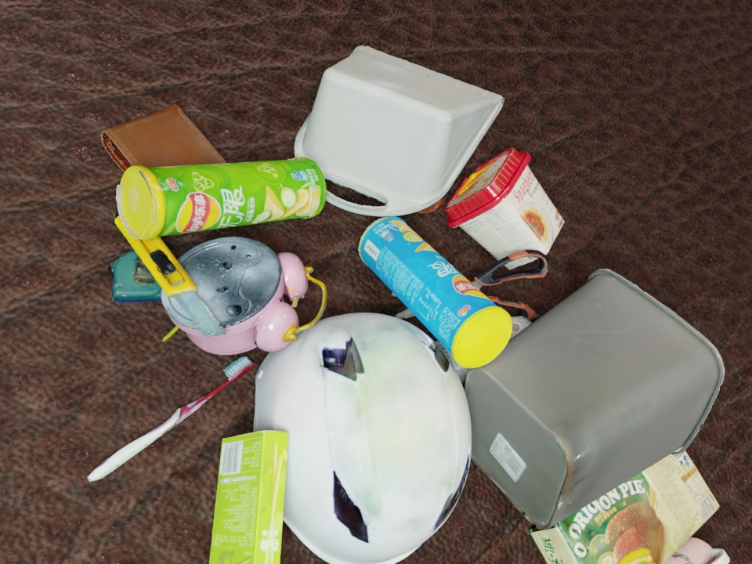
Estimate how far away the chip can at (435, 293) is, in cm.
78.3
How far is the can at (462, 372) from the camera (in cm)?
86.0
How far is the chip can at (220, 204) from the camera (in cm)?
76.0
